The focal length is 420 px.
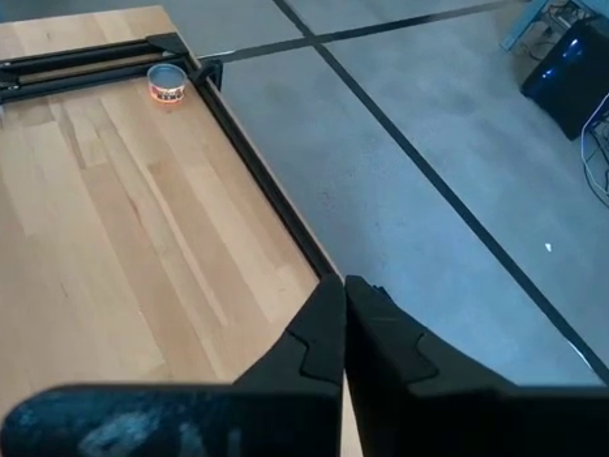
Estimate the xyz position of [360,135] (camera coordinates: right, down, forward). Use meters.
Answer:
(0.274, -0.460, 2.080)

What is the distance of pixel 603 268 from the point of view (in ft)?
6.671

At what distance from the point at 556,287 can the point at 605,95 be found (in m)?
1.183

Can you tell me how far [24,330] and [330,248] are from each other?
1272mm

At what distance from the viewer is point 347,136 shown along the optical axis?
2052 millimetres

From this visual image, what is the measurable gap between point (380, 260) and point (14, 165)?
4.441 feet

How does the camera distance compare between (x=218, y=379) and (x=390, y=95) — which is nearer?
(x=218, y=379)

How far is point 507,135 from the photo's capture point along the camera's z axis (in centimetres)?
239.1

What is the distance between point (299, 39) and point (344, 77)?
1.180 ft

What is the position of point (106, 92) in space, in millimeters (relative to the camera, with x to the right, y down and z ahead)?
(-341, -235, 713)

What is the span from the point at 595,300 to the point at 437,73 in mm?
1491

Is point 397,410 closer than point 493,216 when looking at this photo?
Yes

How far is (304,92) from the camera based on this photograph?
7.026 feet

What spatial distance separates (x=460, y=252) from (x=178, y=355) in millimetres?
1573

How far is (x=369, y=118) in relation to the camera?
85.16 inches

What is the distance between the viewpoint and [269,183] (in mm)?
684

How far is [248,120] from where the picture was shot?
1.934m

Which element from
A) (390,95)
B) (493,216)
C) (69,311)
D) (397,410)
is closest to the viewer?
(397,410)

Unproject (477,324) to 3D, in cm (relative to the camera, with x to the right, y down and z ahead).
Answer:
(68.5, 37.8, 168.4)

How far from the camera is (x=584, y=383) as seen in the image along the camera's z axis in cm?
167.2

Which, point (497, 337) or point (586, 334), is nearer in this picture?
point (497, 337)

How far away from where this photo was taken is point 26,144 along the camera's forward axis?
0.622 m

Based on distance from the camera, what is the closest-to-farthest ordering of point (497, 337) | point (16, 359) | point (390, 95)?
1. point (16, 359)
2. point (497, 337)
3. point (390, 95)
